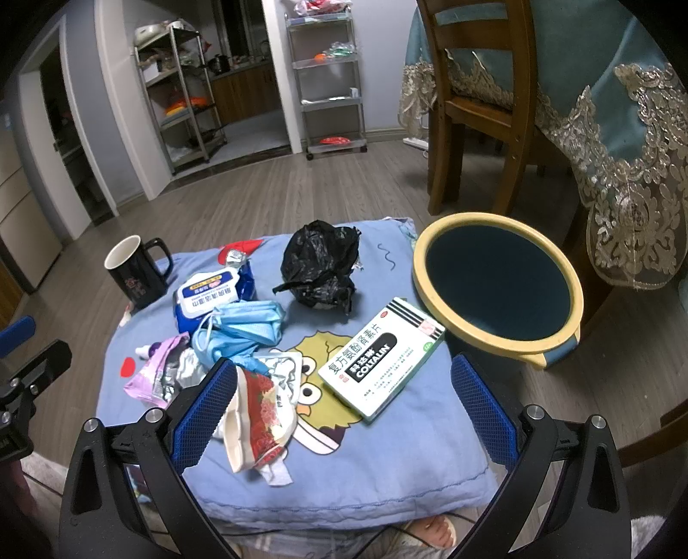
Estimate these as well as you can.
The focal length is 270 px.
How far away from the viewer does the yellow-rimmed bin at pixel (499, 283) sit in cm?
44.6 centimeters from the camera.
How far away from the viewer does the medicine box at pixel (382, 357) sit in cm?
25.6 centimeters from the camera.
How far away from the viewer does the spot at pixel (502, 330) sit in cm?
45.5 centimeters from the camera.
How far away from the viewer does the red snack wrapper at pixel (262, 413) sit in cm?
21.8 centimeters from the camera.
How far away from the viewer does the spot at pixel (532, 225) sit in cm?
78.1 centimeters from the camera.
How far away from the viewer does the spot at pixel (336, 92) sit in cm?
121.6 centimeters from the camera.
